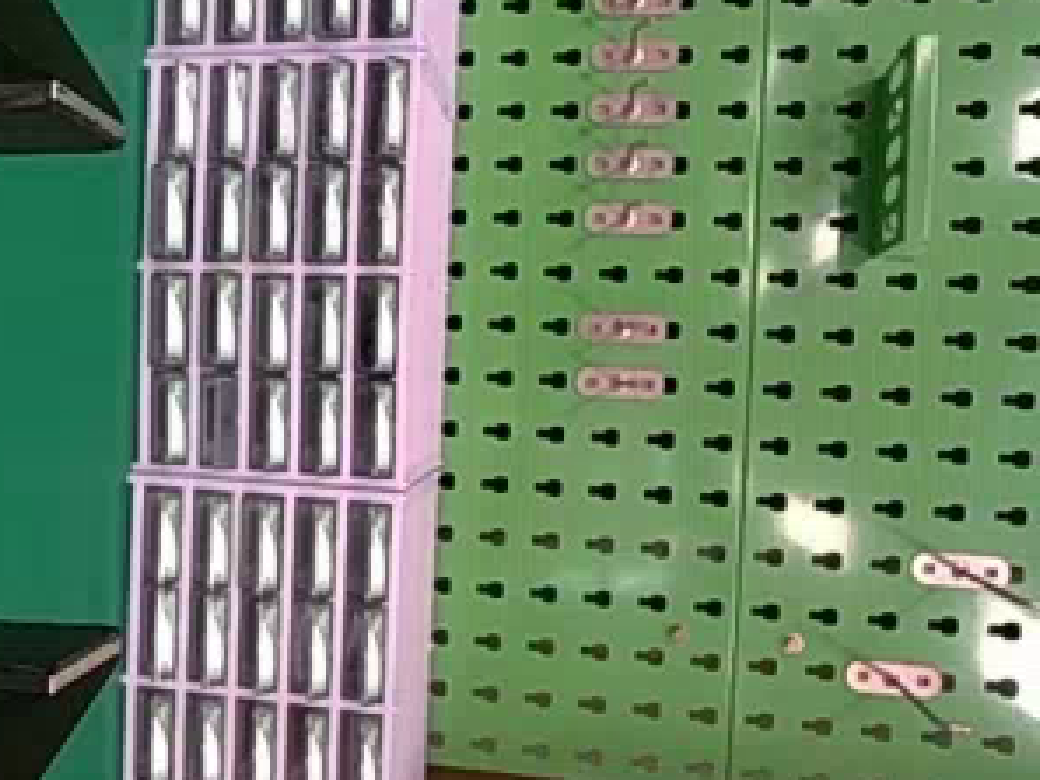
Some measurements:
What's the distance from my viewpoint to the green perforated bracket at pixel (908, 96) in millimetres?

Around 592 mm.

